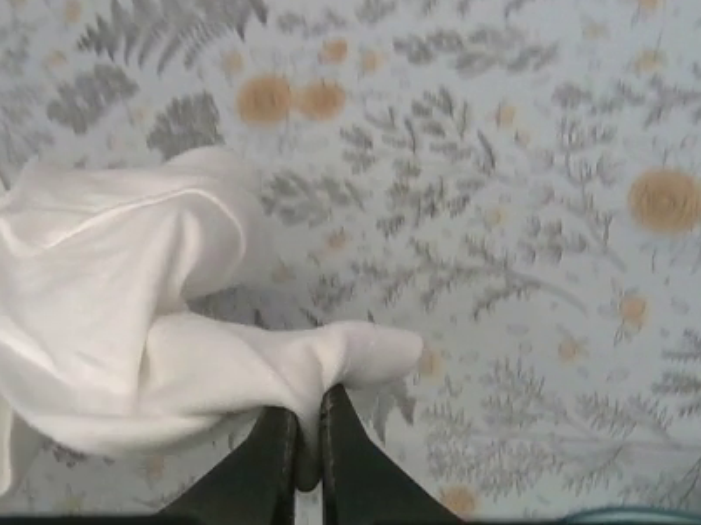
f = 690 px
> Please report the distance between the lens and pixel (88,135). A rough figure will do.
499 millimetres, roughly.
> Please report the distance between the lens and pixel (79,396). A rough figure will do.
Roughly 148 millimetres from the viewpoint.
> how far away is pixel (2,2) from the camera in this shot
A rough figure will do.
Roughly 560 millimetres from the viewpoint.
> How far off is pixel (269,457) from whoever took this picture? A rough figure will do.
The camera is 97 millimetres from pixel (269,457).
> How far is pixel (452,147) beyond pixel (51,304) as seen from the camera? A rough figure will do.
271 millimetres more distance.
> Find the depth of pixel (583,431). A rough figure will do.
I'd estimate 369 millimetres.
